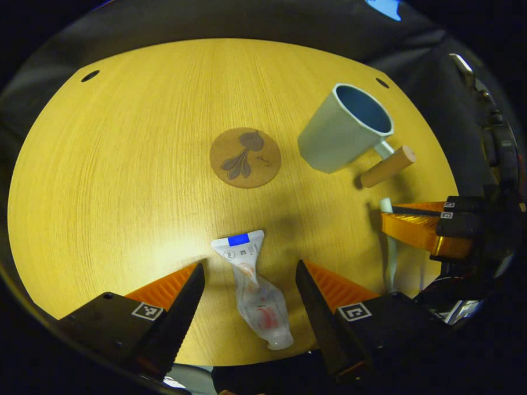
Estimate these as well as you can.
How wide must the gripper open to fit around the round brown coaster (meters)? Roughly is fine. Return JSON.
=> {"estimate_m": 0.08}
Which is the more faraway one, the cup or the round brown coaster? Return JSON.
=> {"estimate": "round brown coaster"}
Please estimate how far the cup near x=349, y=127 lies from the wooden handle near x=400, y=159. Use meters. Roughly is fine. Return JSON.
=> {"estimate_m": 0.06}
